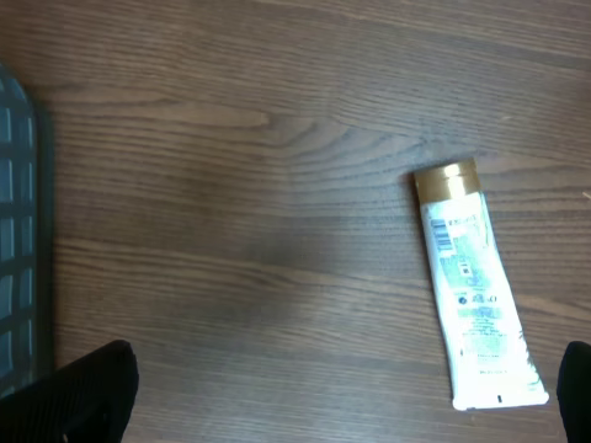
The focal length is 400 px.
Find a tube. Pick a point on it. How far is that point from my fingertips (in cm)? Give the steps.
Where the fingertips would meet: pixel (338, 364), depth ≈ 9.5 cm
Tube: pixel (496, 382), depth ≈ 31.8 cm
Ahead = object depth − fingertip depth = 31.8 − 9.5 = 22.3 cm
Right of the fingertips ≈ 12.5 cm
Down from the fingertips ≈ 9.3 cm
Straight-line distance = √(ahead² + right² + down²) = √(22.3² + 12.5² + 9.3²) = 27.2 cm
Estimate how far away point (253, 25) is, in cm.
32.1
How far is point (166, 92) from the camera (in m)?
0.318
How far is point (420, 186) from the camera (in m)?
0.326
